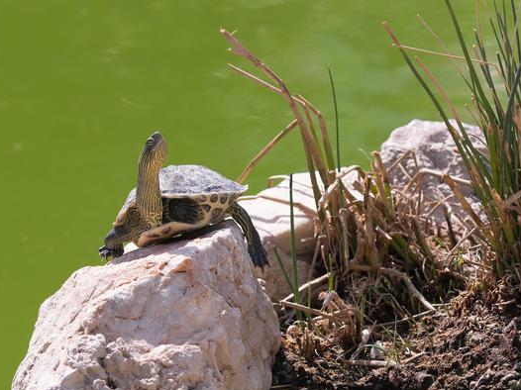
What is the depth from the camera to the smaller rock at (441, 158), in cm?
758.2
